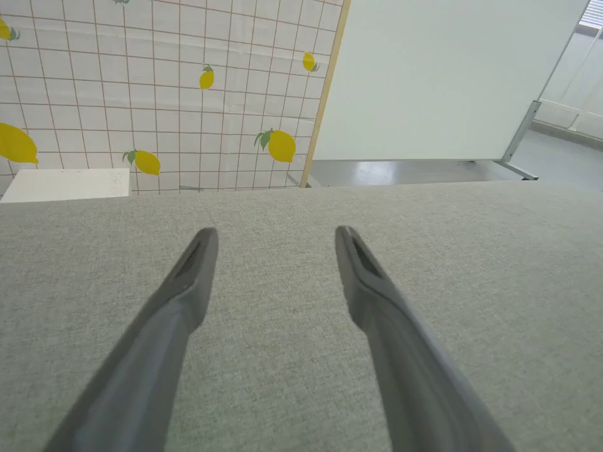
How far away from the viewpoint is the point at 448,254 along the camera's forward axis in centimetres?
24.3

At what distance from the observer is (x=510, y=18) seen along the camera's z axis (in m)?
1.081

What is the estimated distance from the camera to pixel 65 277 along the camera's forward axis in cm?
15.3

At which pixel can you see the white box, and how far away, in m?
[65,184], 0.568 m

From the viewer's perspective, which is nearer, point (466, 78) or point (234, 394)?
point (234, 394)

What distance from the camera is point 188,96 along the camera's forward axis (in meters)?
0.633

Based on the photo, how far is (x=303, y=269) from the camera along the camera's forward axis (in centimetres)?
19.7

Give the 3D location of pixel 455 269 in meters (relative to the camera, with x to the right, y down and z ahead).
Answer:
(0.106, 0.030, 0.228)

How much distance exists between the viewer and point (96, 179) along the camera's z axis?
60.6 centimetres

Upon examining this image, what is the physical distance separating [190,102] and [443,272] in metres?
0.618

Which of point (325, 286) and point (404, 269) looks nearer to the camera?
point (325, 286)

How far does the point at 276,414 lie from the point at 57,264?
0.144m

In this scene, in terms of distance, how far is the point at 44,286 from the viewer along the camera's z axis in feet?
0.476

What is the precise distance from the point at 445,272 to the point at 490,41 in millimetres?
1251

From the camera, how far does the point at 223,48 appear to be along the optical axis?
1.993 feet

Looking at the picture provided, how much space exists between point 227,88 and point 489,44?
0.998 meters

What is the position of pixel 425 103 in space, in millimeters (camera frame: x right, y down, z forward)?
(448, -449, 1157)

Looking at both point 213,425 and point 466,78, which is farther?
point 466,78
